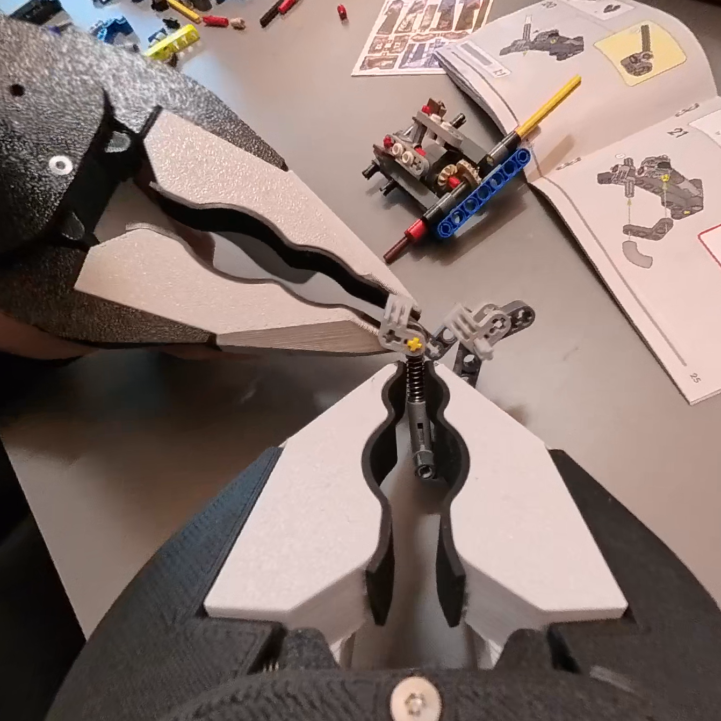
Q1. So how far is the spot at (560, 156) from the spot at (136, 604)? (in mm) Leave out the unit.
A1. 247

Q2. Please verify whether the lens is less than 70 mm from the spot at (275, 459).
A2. No

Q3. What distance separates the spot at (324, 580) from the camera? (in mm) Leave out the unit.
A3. 65

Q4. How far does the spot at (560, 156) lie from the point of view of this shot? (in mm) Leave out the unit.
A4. 219

